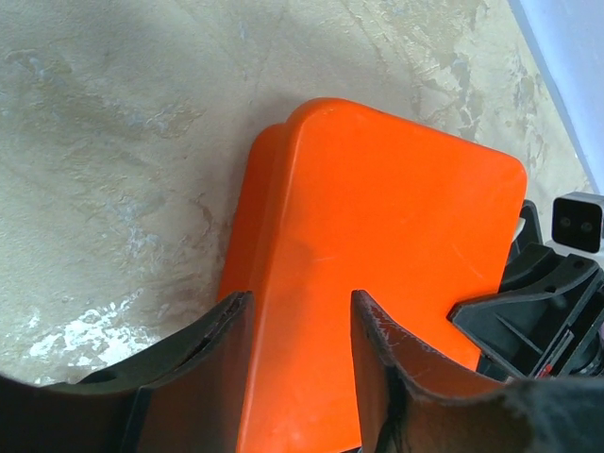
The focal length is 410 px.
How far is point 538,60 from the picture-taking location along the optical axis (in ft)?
1.317

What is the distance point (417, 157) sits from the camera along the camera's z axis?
0.673 ft

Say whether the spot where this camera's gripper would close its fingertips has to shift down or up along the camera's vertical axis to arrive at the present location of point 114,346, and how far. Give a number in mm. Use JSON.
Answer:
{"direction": "down", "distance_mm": 35}

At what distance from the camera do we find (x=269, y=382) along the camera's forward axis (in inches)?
7.54

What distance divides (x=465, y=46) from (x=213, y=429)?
1.086 feet

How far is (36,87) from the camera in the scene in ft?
0.530

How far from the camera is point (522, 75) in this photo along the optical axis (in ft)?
1.254

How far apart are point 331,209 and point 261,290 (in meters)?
0.048

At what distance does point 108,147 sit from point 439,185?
165 mm

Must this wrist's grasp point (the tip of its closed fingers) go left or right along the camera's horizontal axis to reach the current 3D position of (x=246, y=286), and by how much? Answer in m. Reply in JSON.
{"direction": "left", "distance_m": 0.025}

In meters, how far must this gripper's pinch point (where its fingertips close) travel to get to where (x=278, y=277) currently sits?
0.035

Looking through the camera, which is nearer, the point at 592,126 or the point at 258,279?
the point at 258,279

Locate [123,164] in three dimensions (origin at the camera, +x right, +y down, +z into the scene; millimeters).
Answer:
(-81, -28, 188)

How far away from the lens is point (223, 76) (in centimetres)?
20.5

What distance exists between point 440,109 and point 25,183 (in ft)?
0.914

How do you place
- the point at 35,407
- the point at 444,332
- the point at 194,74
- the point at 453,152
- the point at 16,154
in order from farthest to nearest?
the point at 444,332 > the point at 453,152 > the point at 194,74 > the point at 16,154 > the point at 35,407

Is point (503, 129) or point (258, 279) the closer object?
point (258, 279)

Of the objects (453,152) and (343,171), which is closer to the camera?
(343,171)

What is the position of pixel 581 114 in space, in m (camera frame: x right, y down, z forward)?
(0.358, -0.143, 0.497)

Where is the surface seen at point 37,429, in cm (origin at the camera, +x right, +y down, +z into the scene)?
(-2.5, 1.9, 3.9)

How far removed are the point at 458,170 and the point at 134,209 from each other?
170 millimetres

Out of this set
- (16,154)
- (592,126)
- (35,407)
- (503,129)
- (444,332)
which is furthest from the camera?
(592,126)

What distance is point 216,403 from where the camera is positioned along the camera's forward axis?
0.299 feet

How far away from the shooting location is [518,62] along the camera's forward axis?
372mm

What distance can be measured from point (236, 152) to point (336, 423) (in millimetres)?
157

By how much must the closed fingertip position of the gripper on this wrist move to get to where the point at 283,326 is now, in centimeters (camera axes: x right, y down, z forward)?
(-0.8, 2.0, 4.1)

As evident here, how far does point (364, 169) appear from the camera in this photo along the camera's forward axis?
0.191 m
